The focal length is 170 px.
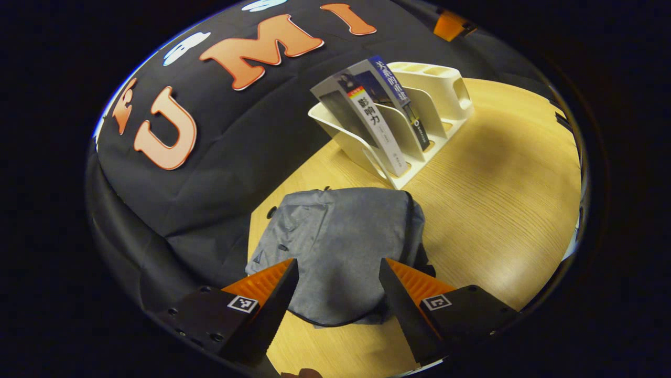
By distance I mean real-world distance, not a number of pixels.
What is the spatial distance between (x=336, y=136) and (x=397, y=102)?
161 millimetres

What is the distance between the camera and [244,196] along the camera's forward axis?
0.64 metres

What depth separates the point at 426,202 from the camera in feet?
0.84

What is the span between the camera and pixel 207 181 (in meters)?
0.52

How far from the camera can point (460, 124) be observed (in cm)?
29.7

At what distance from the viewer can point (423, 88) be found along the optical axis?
0.31 metres

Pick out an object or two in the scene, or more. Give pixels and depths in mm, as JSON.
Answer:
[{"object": "closed bag", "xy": [340, 247], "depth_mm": 245}]

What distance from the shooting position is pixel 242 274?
657 mm

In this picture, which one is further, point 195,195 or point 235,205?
point 235,205

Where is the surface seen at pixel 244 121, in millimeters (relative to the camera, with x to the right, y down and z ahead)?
(-310, -277, 469)

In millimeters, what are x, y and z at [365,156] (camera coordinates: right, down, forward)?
(59, -77, 309)

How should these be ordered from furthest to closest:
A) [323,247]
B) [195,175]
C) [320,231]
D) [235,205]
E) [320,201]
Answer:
[235,205] > [195,175] > [320,201] > [320,231] > [323,247]

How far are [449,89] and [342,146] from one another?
0.34m

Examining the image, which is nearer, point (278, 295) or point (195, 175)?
point (278, 295)

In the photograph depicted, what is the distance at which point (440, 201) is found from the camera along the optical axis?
242 mm

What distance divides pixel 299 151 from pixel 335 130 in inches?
13.85

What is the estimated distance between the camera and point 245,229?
71.8 cm

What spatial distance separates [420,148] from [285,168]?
0.53 meters
